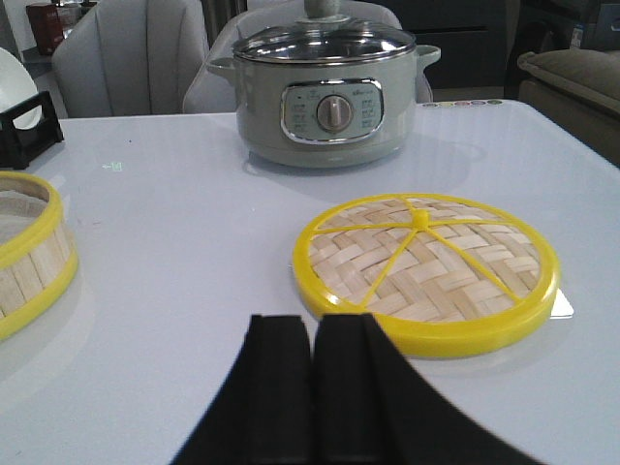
The woven bamboo lid at (426, 271) sits 0.36 meters from the camera.
The surface at (102, 449) is at a depth of 0.28 meters.
Comparing the surface at (169, 410) with the surface at (74, 296), the nearer to the camera is the surface at (169, 410).
The additional distance from the camera to the surface at (73, 165), beyond the surface at (541, 343), is 0.33 meters.
The surface at (443, 252) appears at a camera distance of 0.38 meters.
